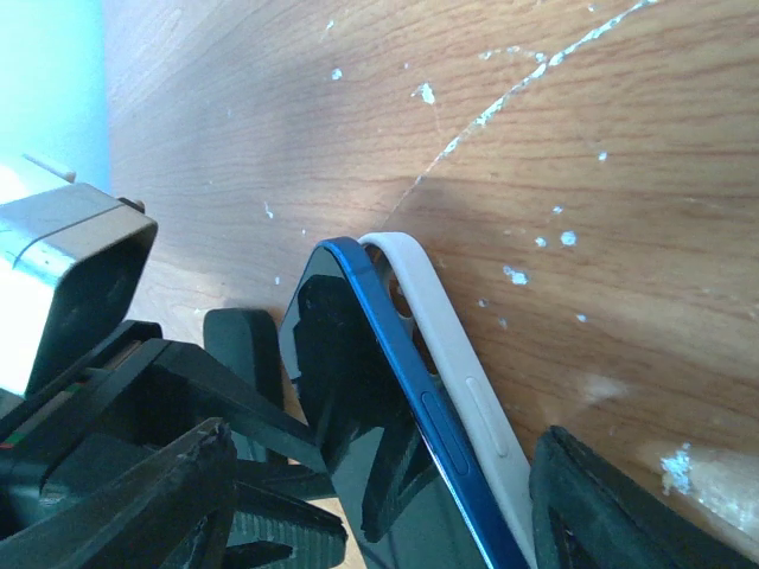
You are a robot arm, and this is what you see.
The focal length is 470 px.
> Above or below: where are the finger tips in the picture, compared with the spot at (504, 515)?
above
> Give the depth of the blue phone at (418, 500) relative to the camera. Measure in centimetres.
11.1
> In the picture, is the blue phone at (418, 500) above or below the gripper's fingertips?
below
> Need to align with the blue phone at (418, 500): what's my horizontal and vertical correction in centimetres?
right: 0.8 / down: 2.5
